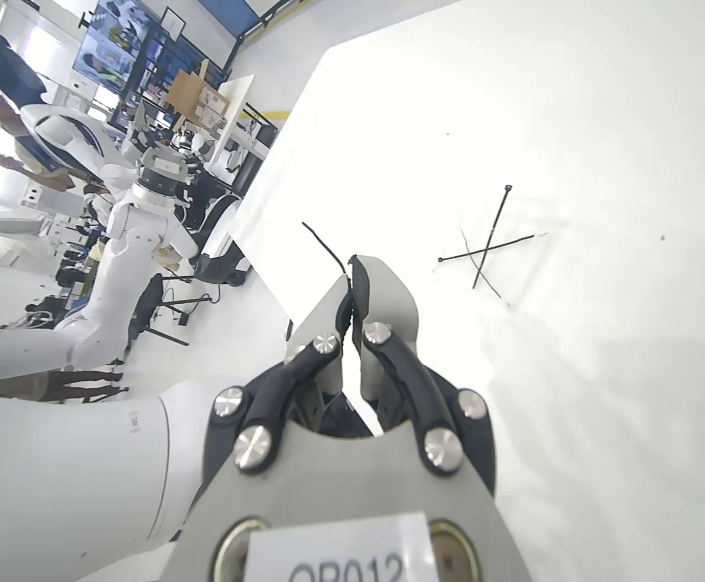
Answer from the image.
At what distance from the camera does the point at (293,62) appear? approximately 256.0 centimeters
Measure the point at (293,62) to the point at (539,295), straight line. approximately 335.2 centimeters
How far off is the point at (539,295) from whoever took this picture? approximately 22.0 centimeters
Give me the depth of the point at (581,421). approximately 18.0 centimeters
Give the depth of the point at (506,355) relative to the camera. approximately 22.1 centimeters
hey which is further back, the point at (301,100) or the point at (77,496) the point at (301,100)
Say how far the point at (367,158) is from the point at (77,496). approximately 60.0 centimeters
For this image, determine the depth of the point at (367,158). approximately 42.3 centimeters
